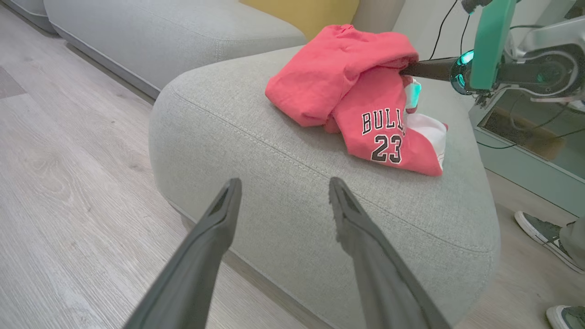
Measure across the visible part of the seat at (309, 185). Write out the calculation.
Actual size ≈ 51.8 cm
Edges: (148, 146), (499, 232)
Size in pixels = √((499 − 148)² + (232 − 146)²) = 361 px
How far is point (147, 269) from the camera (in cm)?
43.5
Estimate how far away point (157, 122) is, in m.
0.363
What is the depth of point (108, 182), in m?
0.558
